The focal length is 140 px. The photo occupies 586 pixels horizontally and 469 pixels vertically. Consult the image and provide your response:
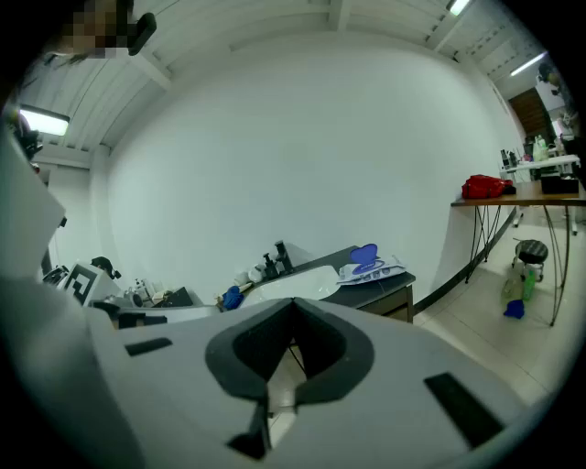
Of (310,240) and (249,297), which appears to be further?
(310,240)

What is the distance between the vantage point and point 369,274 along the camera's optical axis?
0.375 metres

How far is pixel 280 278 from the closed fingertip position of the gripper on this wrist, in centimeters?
64.3

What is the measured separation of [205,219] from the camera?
2.541 ft

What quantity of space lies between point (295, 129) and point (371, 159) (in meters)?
0.483

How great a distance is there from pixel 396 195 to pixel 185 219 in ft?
4.446

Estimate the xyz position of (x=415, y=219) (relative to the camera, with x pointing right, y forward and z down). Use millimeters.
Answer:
(780, 713, -81)

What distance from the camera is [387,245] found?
2.425ft

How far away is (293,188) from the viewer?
0.740 meters

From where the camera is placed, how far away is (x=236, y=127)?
0.706 metres

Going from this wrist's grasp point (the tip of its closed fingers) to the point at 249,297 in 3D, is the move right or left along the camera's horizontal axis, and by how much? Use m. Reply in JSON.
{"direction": "left", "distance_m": 0.216}

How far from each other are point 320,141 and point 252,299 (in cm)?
94.2

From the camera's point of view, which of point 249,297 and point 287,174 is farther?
point 287,174

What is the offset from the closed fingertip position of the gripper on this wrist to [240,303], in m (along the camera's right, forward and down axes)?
(-0.238, 0.467, 0.278)

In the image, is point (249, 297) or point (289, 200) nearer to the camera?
point (249, 297)

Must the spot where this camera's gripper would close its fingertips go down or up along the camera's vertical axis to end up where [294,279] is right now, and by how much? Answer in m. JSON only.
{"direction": "down", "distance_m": 0.192}

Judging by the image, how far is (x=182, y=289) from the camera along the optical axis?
2.660ft

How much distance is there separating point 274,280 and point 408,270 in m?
0.871

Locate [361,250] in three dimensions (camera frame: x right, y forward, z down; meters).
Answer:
(0.260, 0.495, 0.071)

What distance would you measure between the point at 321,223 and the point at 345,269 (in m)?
0.341

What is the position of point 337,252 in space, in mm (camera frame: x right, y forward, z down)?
(249, 755, 115)

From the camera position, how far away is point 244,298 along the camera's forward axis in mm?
628

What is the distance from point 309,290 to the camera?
0.663m

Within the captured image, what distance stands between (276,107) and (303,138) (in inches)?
11.52

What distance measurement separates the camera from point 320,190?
2.414 ft
